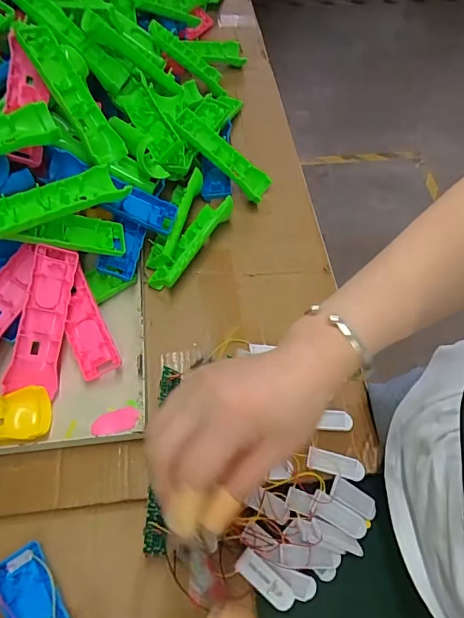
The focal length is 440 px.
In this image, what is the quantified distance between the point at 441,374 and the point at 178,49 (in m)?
0.573

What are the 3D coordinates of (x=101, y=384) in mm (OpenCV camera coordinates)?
(-135, 78, 458)

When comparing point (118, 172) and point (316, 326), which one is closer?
point (316, 326)

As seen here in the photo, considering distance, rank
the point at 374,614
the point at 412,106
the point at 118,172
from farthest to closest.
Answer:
1. the point at 412,106
2. the point at 118,172
3. the point at 374,614

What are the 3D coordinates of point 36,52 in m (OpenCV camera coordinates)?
(-0.202, -0.266, 0.458)

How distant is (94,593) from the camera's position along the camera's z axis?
1.220 ft

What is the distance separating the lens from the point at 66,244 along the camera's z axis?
45.3cm

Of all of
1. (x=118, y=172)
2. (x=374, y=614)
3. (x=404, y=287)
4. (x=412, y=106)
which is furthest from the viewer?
(x=412, y=106)

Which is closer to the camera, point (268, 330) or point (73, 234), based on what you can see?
point (73, 234)

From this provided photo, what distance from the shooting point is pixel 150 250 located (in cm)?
54.6

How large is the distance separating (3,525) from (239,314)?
0.314 m

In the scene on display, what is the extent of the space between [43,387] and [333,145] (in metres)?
1.732

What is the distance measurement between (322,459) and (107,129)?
0.428m

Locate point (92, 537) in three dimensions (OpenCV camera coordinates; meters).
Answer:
(-0.125, 0.206, 0.398)

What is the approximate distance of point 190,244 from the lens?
0.532 metres

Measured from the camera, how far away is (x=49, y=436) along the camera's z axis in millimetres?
420

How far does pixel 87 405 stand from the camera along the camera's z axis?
44.9cm

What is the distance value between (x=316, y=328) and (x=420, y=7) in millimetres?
2613

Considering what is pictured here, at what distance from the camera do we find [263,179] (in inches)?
24.49

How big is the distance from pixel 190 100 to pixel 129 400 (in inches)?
18.11

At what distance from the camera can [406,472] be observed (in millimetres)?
369

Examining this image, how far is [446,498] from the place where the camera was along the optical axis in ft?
1.065
